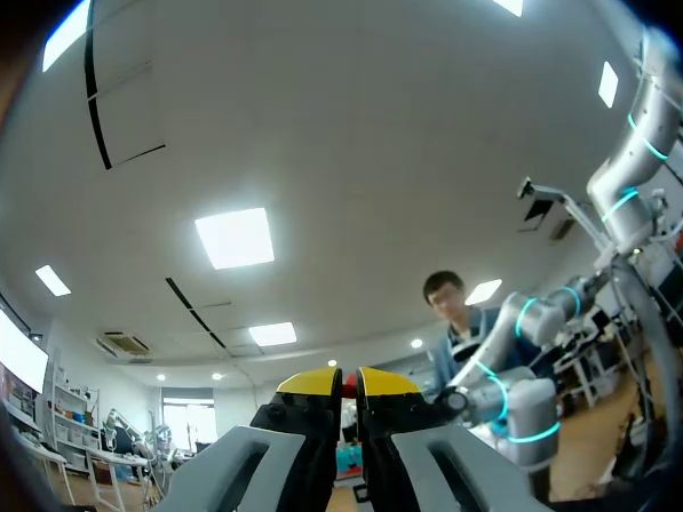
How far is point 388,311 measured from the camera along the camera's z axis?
3.513 m

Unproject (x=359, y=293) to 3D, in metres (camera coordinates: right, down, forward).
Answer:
(0.223, 0.455, 2.937)

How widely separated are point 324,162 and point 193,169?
3.028 ft

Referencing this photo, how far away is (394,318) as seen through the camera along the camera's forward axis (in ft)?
12.293

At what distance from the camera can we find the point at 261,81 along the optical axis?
1.079 meters

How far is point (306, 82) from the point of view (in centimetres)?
115.1

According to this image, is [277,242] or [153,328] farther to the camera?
[153,328]

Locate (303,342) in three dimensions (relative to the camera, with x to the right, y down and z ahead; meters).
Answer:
(-0.605, 1.360, 3.633)

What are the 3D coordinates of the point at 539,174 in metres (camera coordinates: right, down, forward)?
(2.293, -0.993, 2.013)

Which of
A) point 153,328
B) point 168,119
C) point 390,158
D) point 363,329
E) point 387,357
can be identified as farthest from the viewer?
point 387,357

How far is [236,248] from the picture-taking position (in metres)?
1.918

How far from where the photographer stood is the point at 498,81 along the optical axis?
1.198 metres

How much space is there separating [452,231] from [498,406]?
2397 mm

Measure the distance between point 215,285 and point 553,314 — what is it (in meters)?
2.568

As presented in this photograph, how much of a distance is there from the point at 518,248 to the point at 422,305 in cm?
190.1

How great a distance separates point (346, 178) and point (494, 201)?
1.720 meters

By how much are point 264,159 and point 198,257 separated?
1108 millimetres

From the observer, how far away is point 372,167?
1711 mm

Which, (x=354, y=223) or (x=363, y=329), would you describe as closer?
(x=354, y=223)

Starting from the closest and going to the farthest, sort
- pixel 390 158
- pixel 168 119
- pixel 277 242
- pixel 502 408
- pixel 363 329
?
pixel 502 408 → pixel 168 119 → pixel 390 158 → pixel 277 242 → pixel 363 329

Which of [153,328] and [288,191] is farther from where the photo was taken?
[153,328]

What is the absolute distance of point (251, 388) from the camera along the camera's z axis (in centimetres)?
461.0

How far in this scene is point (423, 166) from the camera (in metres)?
1.773
